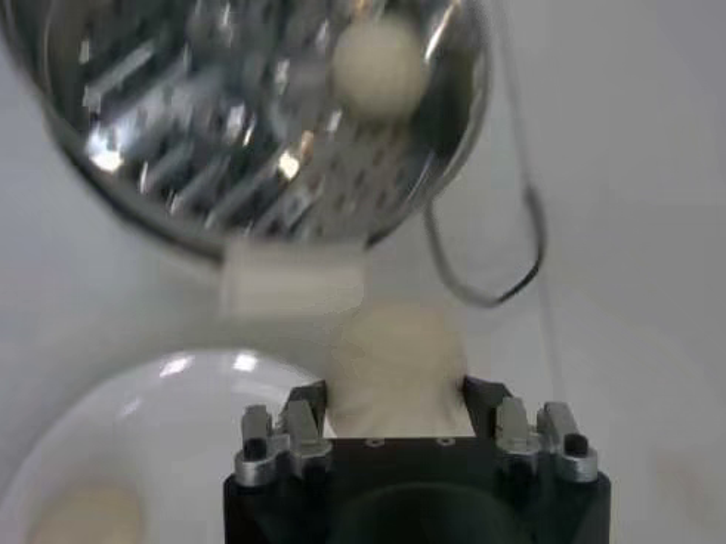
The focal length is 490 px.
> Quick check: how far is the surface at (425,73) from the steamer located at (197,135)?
Estimated: 0.172 m.
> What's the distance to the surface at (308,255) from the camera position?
About 0.293 m.
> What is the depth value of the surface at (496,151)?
Roughly 0.594 m from the viewpoint.
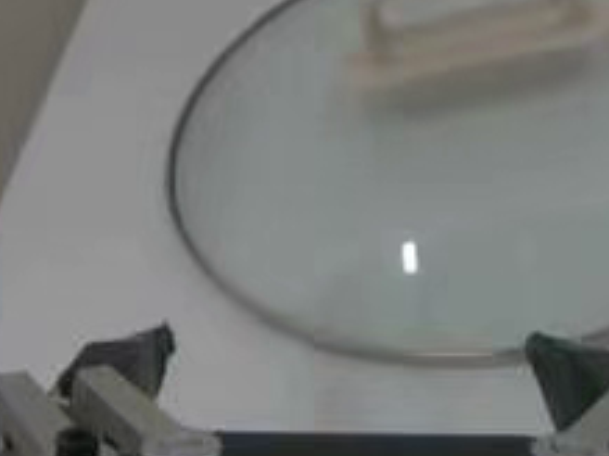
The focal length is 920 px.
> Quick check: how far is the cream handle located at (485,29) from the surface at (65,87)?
Estimated: 0.241 m.
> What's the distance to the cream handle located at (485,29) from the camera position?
About 0.365 m.
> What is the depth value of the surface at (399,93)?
Roughly 0.401 m from the viewpoint.
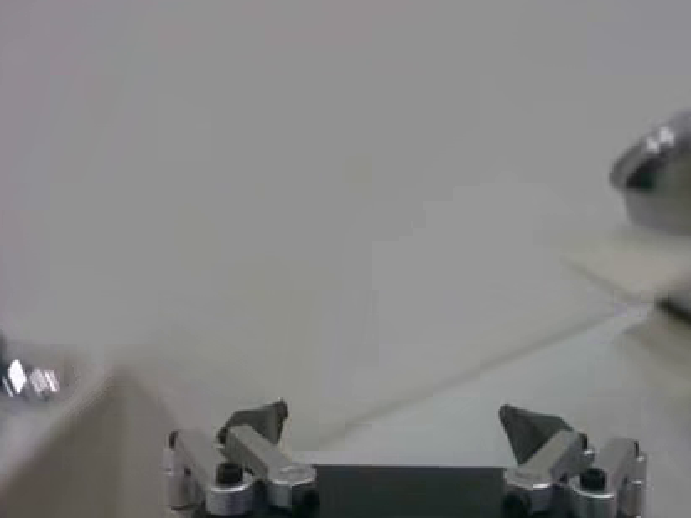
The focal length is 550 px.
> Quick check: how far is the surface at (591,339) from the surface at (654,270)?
Estimated: 0.370 m.
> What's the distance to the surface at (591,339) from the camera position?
About 0.586 m.
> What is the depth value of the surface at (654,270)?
Roughly 0.248 m from the viewpoint.
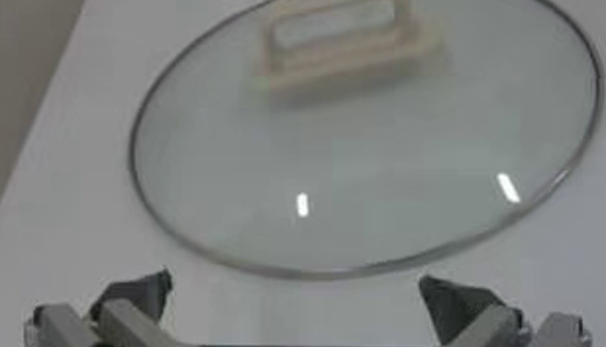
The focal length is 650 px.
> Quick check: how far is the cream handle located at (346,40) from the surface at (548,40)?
Estimated: 0.120 m.
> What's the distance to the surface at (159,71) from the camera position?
About 0.467 m.
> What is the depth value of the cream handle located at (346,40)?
Roughly 0.378 m from the viewpoint.
